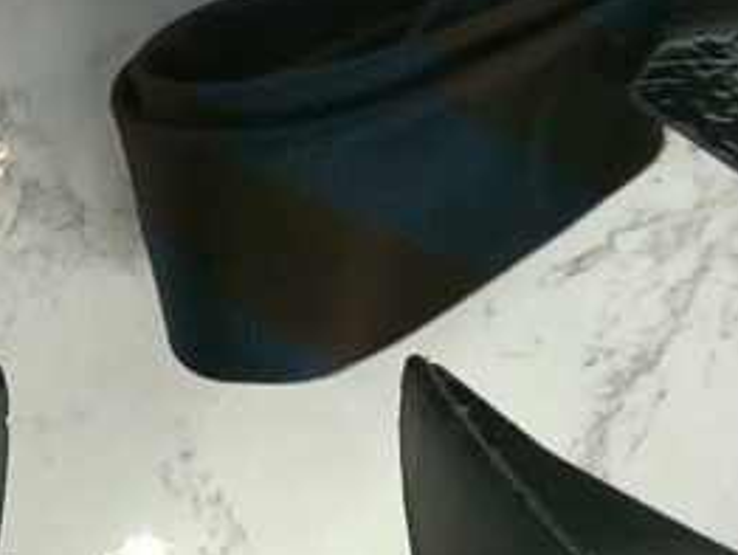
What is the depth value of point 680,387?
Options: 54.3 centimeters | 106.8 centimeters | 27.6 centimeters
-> 27.6 centimeters
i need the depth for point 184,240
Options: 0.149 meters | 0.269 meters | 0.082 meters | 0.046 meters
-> 0.149 meters
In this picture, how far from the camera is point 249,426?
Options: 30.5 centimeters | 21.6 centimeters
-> 21.6 centimeters
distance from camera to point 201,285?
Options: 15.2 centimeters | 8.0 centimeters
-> 15.2 centimeters
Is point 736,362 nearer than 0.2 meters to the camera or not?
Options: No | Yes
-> No
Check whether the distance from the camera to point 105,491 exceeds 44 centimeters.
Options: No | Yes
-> No
